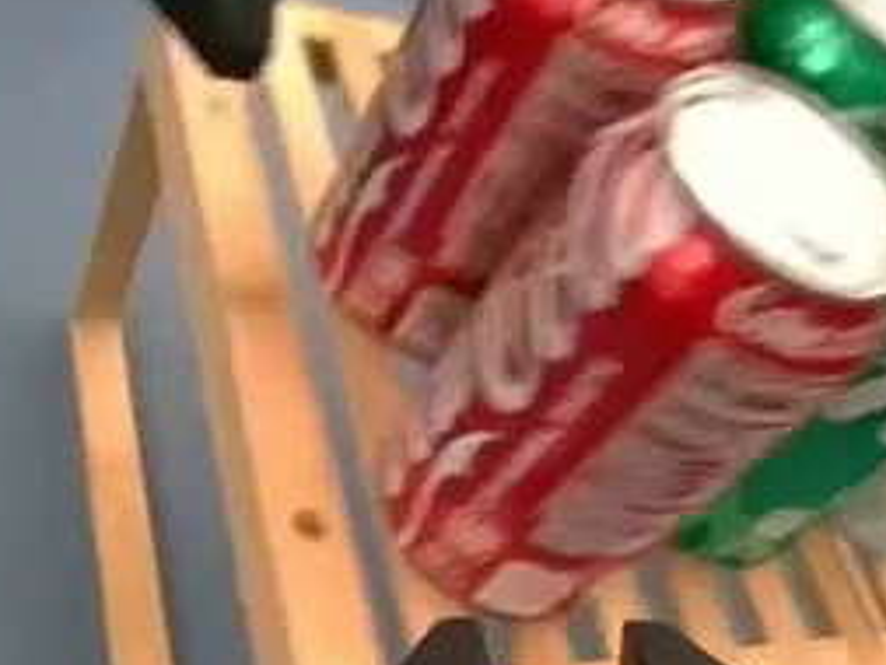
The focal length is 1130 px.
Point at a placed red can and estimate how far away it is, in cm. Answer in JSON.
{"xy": [677, 320], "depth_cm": 19.0}
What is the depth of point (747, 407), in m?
0.201
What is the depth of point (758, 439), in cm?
21.2
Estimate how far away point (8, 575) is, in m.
0.396
